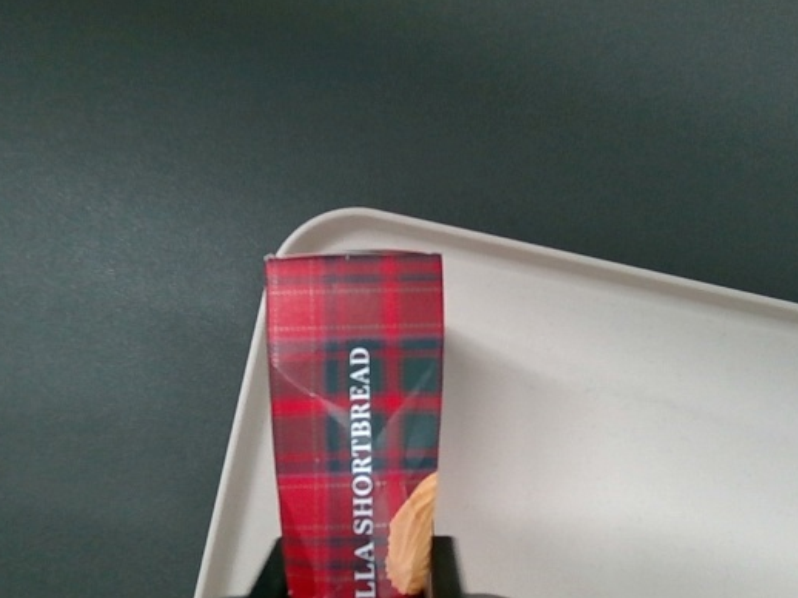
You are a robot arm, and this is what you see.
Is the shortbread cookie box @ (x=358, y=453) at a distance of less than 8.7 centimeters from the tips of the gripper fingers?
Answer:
yes
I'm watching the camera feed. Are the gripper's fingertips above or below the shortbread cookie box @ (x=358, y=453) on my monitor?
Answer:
below
